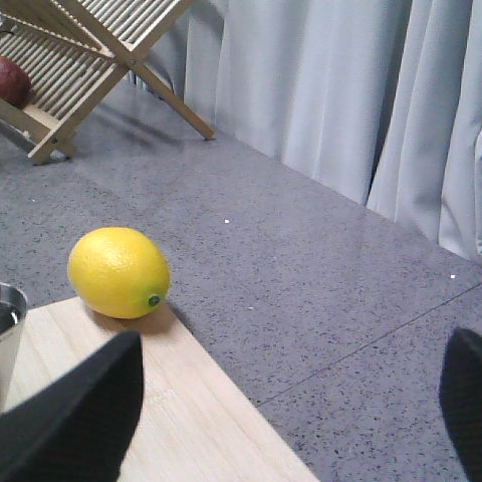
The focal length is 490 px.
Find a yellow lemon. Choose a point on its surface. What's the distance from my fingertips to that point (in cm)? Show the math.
Where the fingertips would meet: at (304, 363), depth ≈ 11.7 cm
Yellow lemon: at (118, 270), depth ≈ 35.0 cm
Ahead = object depth − fingertip depth = 35.0 − 11.7 = 23.3 cm
Right of the fingertips ≈ -13.0 cm
Down from the fingertips ≈ -0.3 cm
Distance = √(ahead² + right² + down²) = √(23.3² + (-13.0)² + (-0.3)²) = 26.7 cm
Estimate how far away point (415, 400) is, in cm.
37.0
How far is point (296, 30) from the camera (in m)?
0.728
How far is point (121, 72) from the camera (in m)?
0.692
